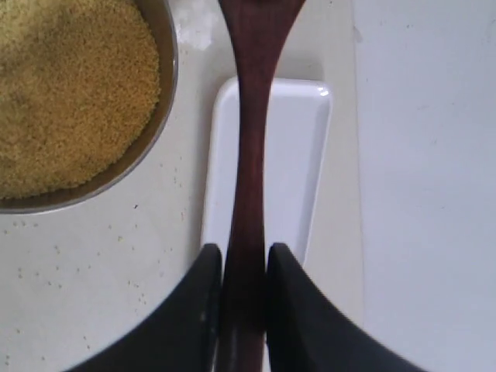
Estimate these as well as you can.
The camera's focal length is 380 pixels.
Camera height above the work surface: 24.1 cm
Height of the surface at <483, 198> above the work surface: 17.0 cm
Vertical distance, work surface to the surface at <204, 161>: 0.0 cm
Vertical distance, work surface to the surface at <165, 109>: 6.4 cm
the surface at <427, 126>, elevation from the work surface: 9.6 cm
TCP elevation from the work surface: 17.3 cm
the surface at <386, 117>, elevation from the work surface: 4.3 cm
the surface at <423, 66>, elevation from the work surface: 8.6 cm
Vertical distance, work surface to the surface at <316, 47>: 0.0 cm
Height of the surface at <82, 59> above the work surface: 3.8 cm
